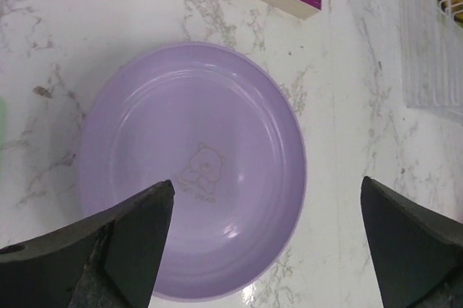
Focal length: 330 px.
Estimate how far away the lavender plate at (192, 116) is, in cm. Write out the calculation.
Physical size ≈ 19.4 cm
Edge pixels: (115, 76), (275, 256)
Apparent size = √((275 - 115)² + (256 - 76)²) = 241 px
Distance = focal length · physical size / apparent size = 330 · 19.4 / 241 = 26.6 cm
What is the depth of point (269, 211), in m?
0.31
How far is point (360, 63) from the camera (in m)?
0.45
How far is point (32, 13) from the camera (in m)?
0.21
